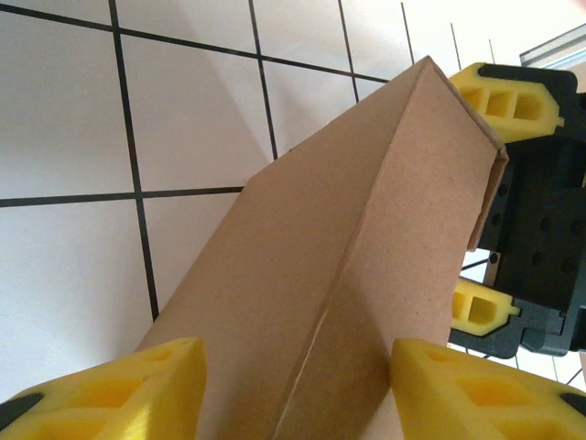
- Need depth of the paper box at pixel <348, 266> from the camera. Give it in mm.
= 90
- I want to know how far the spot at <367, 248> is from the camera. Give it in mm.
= 94
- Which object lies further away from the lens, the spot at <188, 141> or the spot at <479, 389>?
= spot at <188, 141>
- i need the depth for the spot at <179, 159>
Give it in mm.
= 225
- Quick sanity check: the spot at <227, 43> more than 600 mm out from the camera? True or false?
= false
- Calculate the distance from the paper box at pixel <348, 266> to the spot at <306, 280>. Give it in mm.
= 14
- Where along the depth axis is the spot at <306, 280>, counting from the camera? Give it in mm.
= 98
